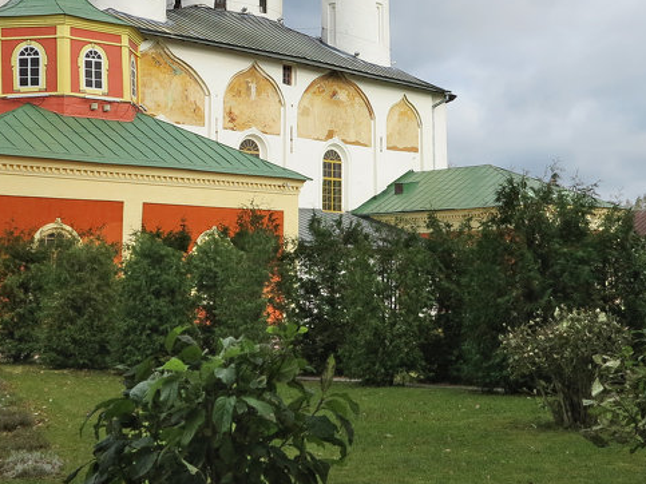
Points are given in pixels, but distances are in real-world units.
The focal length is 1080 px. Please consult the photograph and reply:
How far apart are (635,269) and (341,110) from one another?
2201 cm

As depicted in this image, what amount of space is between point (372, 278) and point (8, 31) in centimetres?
1361

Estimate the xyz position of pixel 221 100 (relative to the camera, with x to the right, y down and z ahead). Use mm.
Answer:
(-2894, -4041, 30997)

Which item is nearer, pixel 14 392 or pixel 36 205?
pixel 14 392

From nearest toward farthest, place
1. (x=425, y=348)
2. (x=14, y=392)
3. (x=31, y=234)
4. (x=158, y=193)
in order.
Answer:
(x=14, y=392)
(x=425, y=348)
(x=31, y=234)
(x=158, y=193)

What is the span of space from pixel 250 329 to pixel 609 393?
953cm

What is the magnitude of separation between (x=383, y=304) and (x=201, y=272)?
2624mm

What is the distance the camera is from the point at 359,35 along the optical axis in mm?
38124

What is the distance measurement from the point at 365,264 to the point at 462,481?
8.28 m

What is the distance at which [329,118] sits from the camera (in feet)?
112

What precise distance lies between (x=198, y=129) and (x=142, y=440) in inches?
1072

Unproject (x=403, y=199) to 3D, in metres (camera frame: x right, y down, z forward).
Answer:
(2.59, -1.37, 34.85)

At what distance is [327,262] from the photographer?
1642cm

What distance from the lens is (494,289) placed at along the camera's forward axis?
13.7 meters

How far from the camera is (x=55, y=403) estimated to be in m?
12.6

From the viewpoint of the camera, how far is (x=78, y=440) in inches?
385

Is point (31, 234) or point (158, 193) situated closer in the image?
point (31, 234)

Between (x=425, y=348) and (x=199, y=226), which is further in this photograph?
(x=199, y=226)

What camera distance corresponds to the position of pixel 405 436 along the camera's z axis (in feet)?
33.1

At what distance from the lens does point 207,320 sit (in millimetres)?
15947

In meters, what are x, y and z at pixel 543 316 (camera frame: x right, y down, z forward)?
(2.72, 0.91, 13.36)

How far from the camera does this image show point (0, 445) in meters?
9.55

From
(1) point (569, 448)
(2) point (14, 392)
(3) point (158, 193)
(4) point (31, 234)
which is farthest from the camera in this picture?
(3) point (158, 193)
